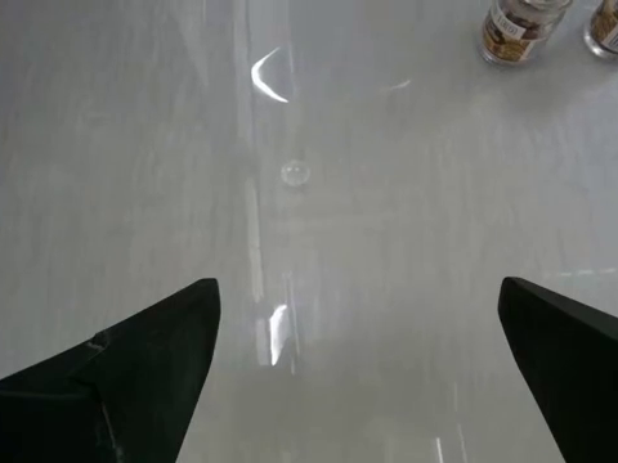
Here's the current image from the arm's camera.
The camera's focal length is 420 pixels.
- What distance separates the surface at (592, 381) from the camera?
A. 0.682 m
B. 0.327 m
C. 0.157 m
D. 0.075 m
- D.
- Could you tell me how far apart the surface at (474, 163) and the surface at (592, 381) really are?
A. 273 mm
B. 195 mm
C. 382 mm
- B.
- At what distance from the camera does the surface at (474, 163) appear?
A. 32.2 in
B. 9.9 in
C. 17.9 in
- B.
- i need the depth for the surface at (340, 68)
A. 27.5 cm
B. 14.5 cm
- A.
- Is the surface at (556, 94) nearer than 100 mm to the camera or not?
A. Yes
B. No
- B.
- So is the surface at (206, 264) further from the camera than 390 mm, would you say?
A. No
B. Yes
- A.
